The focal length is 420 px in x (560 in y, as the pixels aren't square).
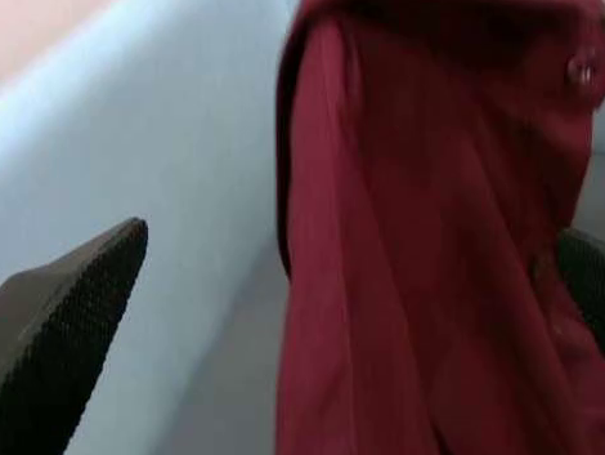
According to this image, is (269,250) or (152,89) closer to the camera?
(152,89)

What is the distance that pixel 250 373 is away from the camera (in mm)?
584

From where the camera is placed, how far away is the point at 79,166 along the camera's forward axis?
522mm

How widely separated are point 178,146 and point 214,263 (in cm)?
15.9

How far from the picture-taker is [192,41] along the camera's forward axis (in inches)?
25.42

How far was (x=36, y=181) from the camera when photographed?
0.484 meters

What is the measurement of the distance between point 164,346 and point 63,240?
0.190m

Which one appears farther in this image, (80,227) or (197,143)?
(197,143)

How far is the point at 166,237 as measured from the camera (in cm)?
62.8

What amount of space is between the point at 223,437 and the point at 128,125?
0.335 m

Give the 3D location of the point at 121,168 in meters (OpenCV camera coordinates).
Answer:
(-0.242, -0.060, 0.565)

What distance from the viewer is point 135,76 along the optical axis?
57.5 centimetres

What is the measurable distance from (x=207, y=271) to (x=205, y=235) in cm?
4.5

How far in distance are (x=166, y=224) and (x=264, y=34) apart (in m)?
0.322

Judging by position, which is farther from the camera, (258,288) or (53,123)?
(258,288)

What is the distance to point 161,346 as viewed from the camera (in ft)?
2.062

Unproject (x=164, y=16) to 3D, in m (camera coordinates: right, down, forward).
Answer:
(-0.201, -0.230, 0.609)

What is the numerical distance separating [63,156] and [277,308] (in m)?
0.324

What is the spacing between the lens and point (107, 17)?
558mm

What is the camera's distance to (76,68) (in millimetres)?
519

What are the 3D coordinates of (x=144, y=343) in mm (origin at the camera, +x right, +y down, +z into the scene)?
(-226, 124, 606)
